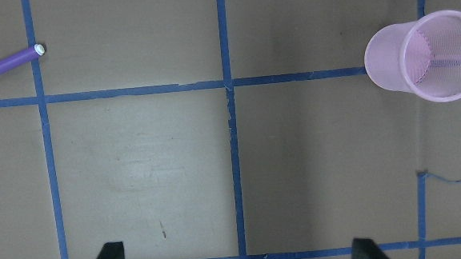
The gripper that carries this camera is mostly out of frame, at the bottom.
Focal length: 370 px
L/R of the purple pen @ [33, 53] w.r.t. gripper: Left.
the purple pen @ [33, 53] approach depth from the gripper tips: 0.305 m.
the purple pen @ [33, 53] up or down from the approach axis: Up.
